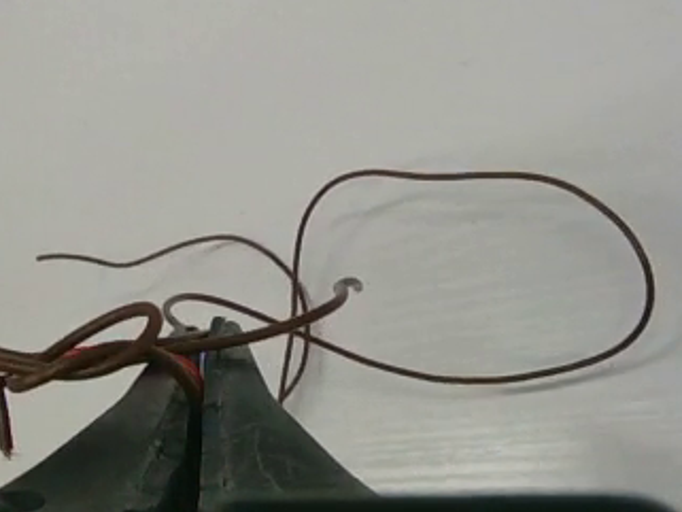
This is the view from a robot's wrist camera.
Prompt: Let me know the depth of the spot at column 334, row 94.
A. 30.2 centimetres
B. 17.6 centimetres
Response: A.

Prompt: What's the camera's distance to the spot at column 400, row 411?
A. 39.8 centimetres
B. 25.8 centimetres
Response: B.

Prompt: What's the depth to the spot at column 241, row 168?
A. 6.7 centimetres
B. 31.7 centimetres
C. 18.9 centimetres
D. 11.3 centimetres
Response: B.

Prompt: which is deeper the spot at column 651, row 202 or the spot at column 285, row 43
A. the spot at column 285, row 43
B. the spot at column 651, row 202
Response: A.

Prompt: what is distance of the spot at column 396, row 415 to the camera
A. 25.8 centimetres
B. 78.1 centimetres
C. 135.9 centimetres
D. 44.9 centimetres
Response: A.

Prompt: How far off is the spot at column 32, row 493 from whoever took this picture?
A. 15.0 centimetres
B. 7.4 centimetres
Response: B.

